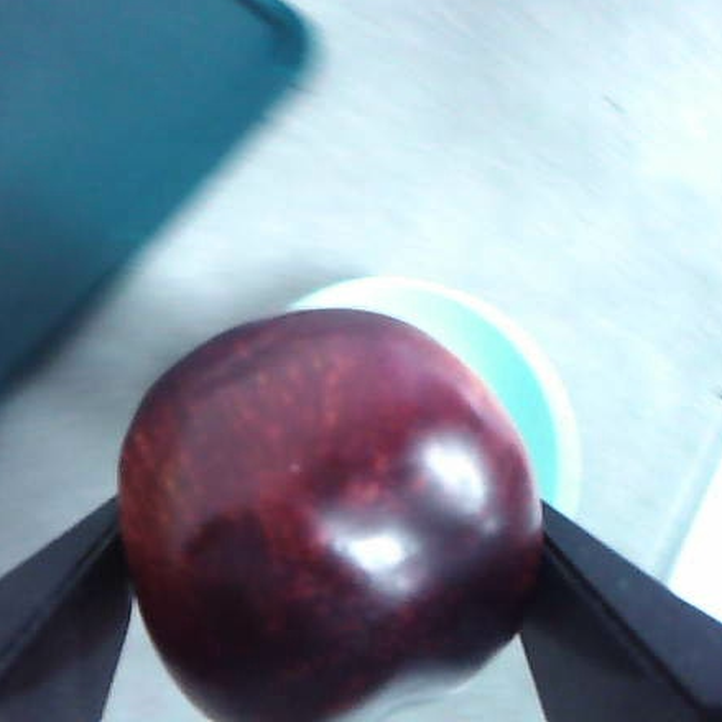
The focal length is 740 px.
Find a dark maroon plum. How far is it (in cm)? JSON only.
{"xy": [333, 517], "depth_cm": 9.0}
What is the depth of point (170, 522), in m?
0.10
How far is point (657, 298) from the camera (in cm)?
36.1
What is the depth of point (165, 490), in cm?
9.6
